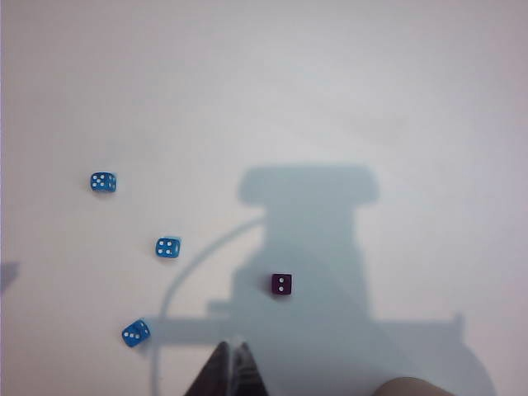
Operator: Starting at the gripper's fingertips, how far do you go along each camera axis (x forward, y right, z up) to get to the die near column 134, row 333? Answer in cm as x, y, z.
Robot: (12.3, -6.9, -4.2)
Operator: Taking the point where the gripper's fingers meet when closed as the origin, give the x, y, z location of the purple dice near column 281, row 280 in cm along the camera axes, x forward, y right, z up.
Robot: (12.3, 1.6, -1.2)
